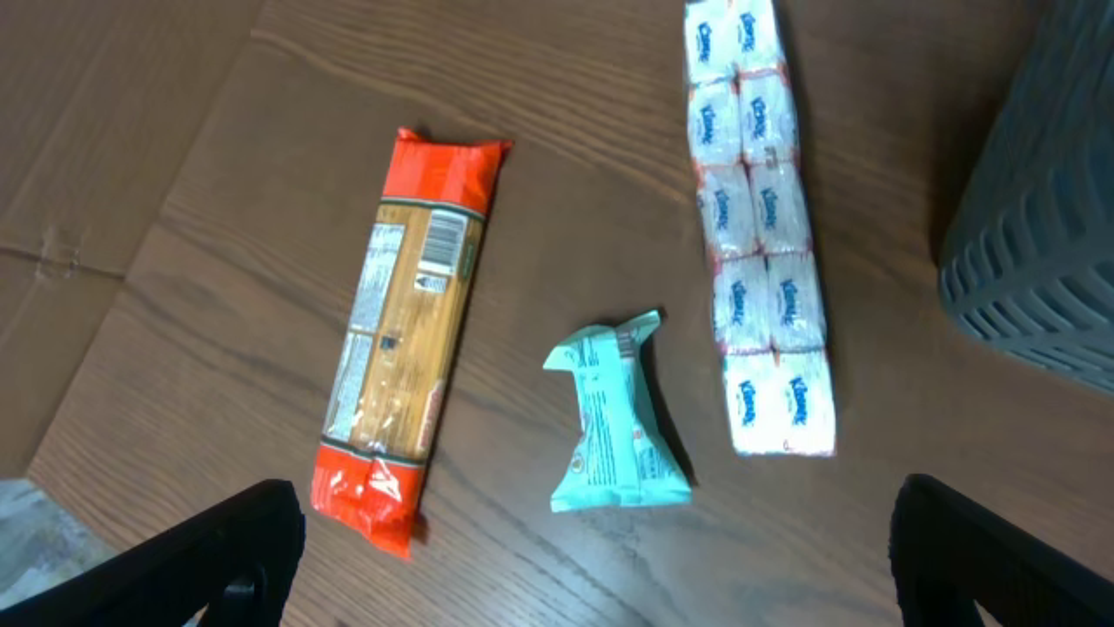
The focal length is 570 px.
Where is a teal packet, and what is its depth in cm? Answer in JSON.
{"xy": [624, 472], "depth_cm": 34.2}
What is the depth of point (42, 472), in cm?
50.9
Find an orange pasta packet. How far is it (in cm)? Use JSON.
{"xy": [427, 232], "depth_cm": 40.4}
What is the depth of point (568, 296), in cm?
40.5
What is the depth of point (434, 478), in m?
0.410
